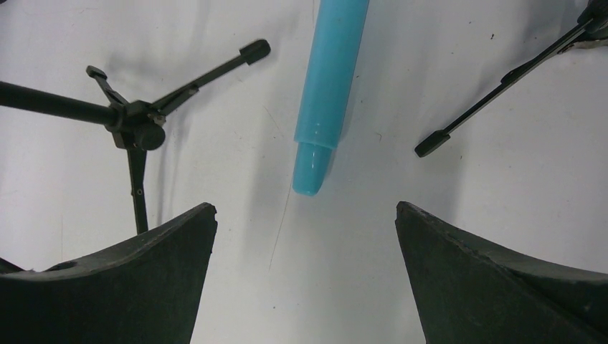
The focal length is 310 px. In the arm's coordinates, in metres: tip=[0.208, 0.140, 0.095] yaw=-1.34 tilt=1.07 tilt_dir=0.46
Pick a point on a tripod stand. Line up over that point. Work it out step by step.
Tripod stand: at (133, 120)
Going straight down, the gripper lands at: (348, 211)
Offset right in the image ≈ -0.148 m
Offset up in the image ≈ 0.069 m
Image right, in the arm's axes = (cos(yaw), sin(yaw)) = (cos(-1.34), sin(-1.34)) = (0.229, -0.973)
Image up, in the arm's axes = (-sin(yaw), cos(yaw)) = (0.973, 0.229)
Move = offset right × image right + offset up × image up = -0.148 × (0.229, -0.973) + 0.069 × (0.973, 0.229) = (0.033, 0.160) m
Target = tip + move = (0.208, 0.140) + (0.033, 0.160) = (0.241, 0.300) m
Distance to move = √(0.033² + 0.160²) = 0.163 m
Lined up before the move (within 0.02 m)? 0.163 ≥ 0.02, so no
